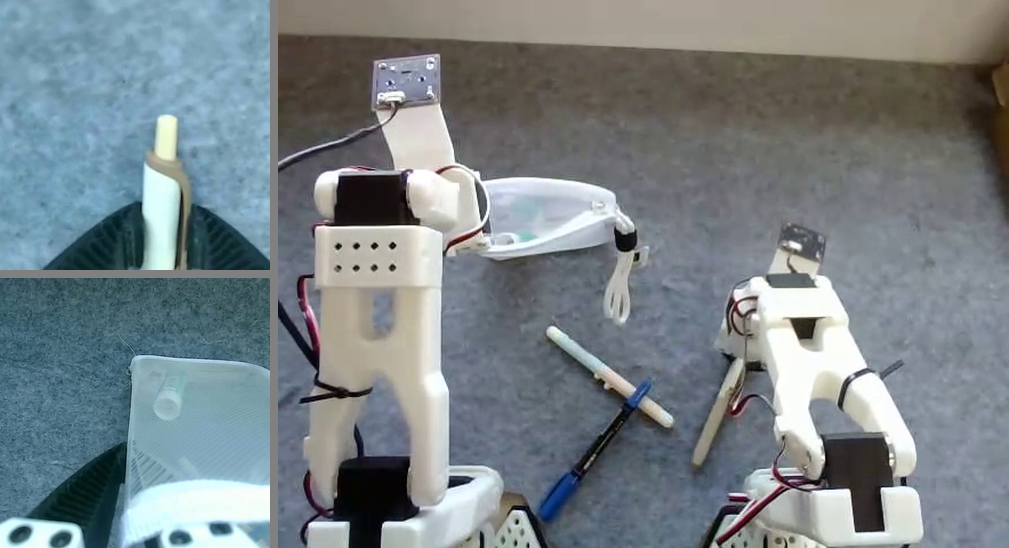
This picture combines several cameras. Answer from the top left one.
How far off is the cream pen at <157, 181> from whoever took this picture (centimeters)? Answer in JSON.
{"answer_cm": 10.9}
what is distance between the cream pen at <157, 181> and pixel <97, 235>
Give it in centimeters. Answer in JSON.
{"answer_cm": 2.1}
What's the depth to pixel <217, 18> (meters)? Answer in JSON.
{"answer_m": 0.096}
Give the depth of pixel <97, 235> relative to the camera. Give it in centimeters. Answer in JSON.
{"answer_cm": 10.7}
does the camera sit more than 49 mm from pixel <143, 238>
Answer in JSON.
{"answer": true}
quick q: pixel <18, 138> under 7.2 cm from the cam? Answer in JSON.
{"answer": false}
